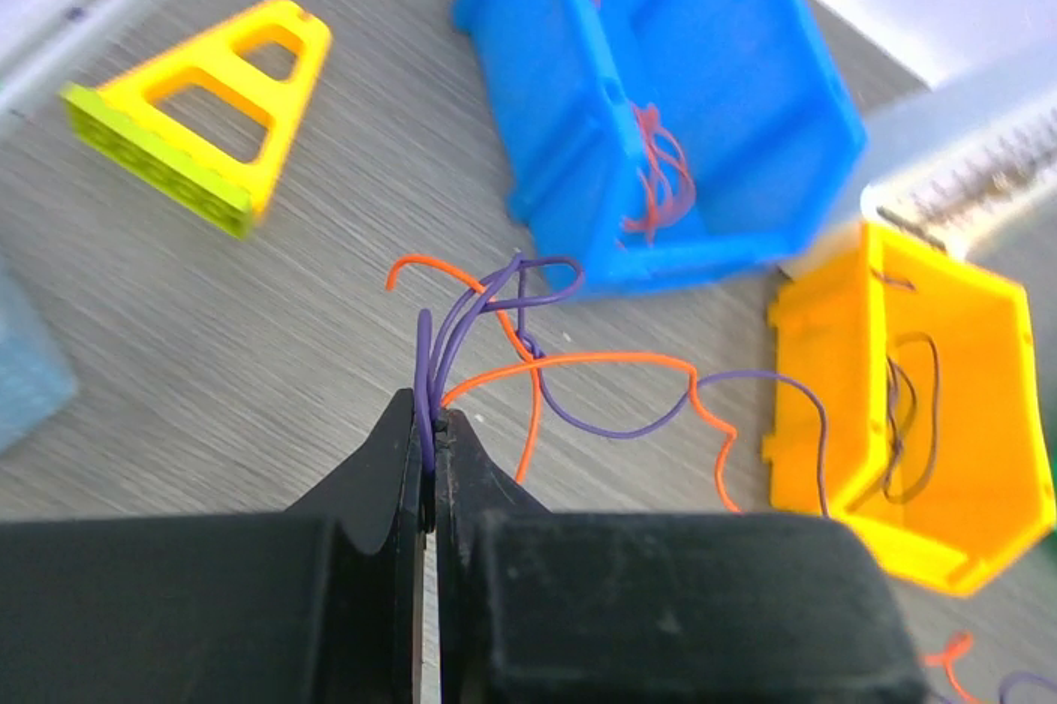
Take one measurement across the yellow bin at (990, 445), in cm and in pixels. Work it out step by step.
Actual size ~ 20.1 cm
Edges: (887, 228), (937, 590)
Apparent size = sqrt((937 - 887)**2 + (590 - 228)**2) = 365 px
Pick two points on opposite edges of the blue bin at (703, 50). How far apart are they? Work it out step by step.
Actual size ~ 18.5 cm
Edges: (503, 139), (864, 139)
Apparent size = 864 - 503 = 361 px
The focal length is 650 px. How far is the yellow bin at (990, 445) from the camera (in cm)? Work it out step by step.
Depth = focal length * actual size / apparent size = 650 * 20.1 / 365 = 35.8 cm
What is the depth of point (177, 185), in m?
0.309
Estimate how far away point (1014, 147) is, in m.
0.331
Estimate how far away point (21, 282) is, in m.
0.291
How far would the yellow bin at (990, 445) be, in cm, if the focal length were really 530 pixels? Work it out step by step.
Depth = focal length * actual size / apparent size = 530 * 20.1 / 365 = 29.2 cm
